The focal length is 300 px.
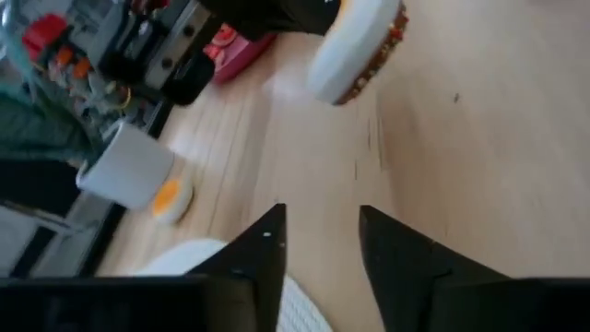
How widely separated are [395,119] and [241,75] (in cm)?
27.0

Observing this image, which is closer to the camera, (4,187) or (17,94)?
(17,94)

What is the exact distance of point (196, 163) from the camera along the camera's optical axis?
0.346 meters

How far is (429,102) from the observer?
17.7cm

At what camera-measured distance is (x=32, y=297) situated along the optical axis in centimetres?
3.5

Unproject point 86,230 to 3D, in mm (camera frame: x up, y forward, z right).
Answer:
(-644, 3128, -2235)

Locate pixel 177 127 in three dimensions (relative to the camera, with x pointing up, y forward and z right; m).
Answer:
(0.064, 0.463, -0.186)

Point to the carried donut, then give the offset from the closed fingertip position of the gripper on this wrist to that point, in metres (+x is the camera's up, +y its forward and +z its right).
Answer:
(355, 50), offset (0.056, -0.018, 0.008)

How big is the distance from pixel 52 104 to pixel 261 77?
22.5 cm

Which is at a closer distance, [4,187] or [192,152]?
[192,152]

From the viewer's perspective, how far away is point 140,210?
385mm

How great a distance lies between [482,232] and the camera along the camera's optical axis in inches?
4.89

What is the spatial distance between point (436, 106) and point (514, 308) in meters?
0.153

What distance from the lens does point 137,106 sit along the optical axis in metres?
2.783

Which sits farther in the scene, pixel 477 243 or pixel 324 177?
pixel 324 177

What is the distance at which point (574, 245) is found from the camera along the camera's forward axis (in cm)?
10.4

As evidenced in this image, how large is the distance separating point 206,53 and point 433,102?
0.452 ft

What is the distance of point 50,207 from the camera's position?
318.5cm
